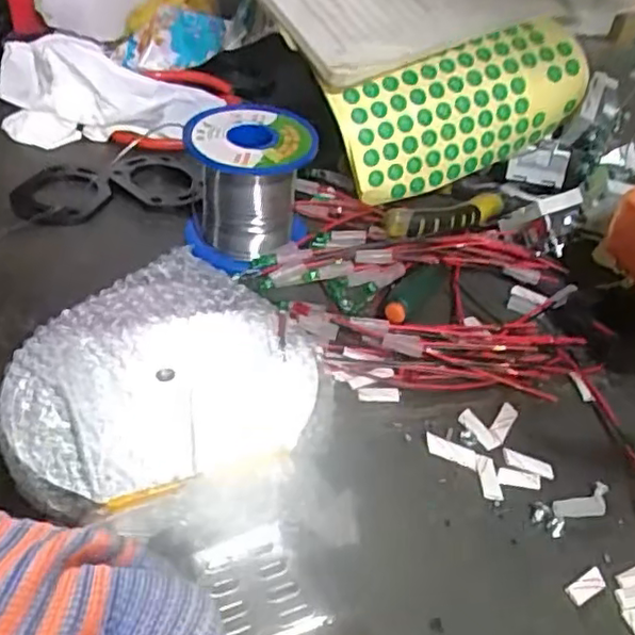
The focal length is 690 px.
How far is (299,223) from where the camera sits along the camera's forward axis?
39.0cm

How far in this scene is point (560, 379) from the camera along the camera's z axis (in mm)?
322

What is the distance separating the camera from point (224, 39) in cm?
51.4

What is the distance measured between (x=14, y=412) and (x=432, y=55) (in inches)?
11.81

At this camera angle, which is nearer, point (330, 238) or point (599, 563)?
point (599, 563)

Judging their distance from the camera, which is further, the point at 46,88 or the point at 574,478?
the point at 46,88

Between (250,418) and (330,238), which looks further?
(330,238)

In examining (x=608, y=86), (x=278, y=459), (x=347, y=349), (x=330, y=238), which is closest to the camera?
(x=278, y=459)

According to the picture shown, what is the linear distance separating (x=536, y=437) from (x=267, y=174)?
17.1 cm

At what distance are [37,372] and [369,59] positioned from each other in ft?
0.841

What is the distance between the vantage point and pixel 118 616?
137 mm

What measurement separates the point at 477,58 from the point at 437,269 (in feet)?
0.466

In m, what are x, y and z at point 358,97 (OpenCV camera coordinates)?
(0.023, -0.125, 0.392)

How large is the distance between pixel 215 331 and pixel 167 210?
133 mm

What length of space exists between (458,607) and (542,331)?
15.5 centimetres

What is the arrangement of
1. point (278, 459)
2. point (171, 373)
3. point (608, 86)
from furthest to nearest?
point (608, 86), point (171, 373), point (278, 459)

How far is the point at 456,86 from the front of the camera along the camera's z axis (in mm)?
404

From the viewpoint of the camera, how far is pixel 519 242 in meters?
0.386

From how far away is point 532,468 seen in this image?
0.280m

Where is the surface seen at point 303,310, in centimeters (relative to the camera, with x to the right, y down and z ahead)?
(-0.7, -0.3, 32.7)

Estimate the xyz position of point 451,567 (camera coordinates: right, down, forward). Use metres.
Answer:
(0.048, 0.089, 0.245)

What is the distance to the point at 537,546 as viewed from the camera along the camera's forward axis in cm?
25.7

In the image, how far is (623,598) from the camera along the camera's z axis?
0.243 m
